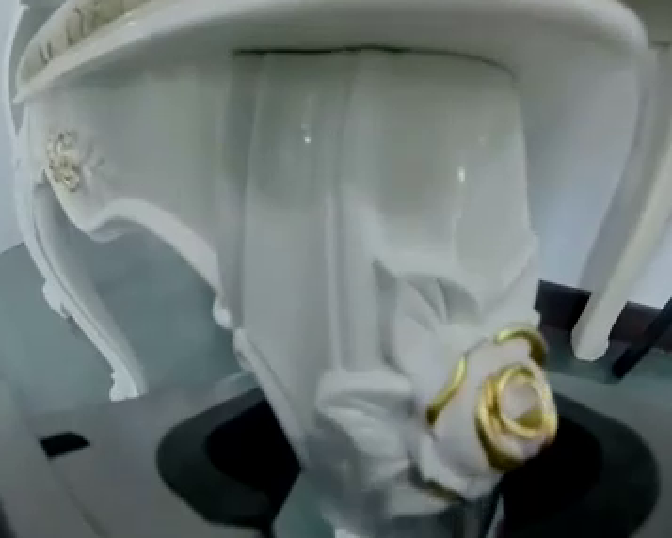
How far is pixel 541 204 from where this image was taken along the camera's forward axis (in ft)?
1.378

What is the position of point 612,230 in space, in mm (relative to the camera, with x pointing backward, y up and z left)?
(-346, 51, -472)

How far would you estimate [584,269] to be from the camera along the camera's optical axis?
1.411 feet

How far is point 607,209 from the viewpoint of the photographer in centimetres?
35.5

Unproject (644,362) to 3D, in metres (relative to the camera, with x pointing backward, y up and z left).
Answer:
(-0.367, -0.223, -0.603)

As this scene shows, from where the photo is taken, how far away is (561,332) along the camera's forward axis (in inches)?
19.64

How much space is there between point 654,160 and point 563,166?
152 mm

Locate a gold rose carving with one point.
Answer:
(514, 412)

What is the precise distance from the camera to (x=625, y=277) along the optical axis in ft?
1.113

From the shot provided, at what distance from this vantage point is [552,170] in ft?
1.248

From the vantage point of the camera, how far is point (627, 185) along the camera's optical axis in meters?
0.300

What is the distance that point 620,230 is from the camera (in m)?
0.326
